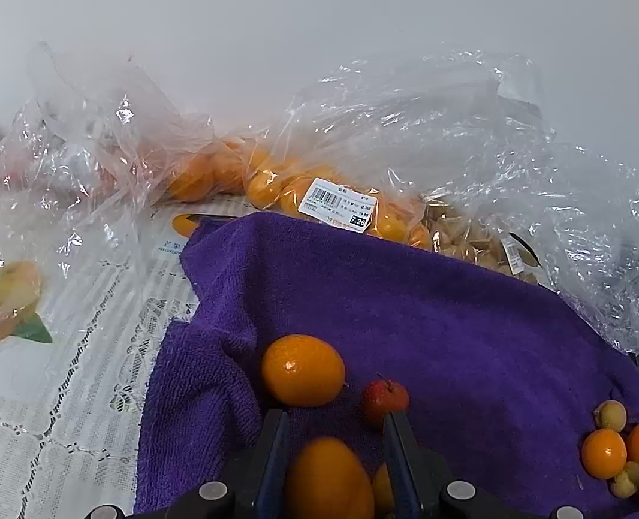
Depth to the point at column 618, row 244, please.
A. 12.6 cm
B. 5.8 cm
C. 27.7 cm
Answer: C
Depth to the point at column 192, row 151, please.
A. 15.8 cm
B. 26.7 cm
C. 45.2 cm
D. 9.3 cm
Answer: B
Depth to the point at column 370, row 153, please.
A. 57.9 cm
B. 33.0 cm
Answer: B
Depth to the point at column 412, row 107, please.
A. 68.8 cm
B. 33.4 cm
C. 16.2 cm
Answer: B
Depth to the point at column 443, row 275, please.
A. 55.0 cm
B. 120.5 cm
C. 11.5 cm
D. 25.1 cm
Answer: D
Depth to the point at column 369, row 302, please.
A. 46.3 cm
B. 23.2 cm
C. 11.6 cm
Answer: B
